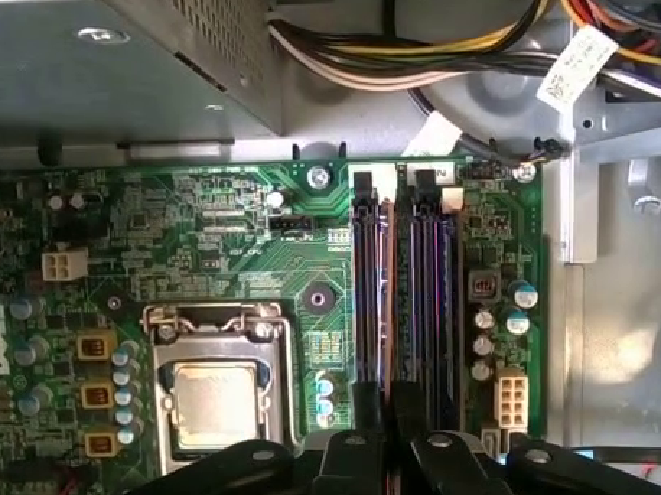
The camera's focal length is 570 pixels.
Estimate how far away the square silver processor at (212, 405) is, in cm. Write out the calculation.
Actual size ≈ 3.0 cm
Edges: (175, 405), (257, 405)
Size in the image = 257 − 175 = 82 px
Distance from the camera = focal length × actual size ÷ size in the image = 570 × 3.0 ÷ 82 = 20.9 cm
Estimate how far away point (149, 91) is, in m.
0.11
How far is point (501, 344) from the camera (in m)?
0.20
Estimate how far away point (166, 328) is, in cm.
20.7
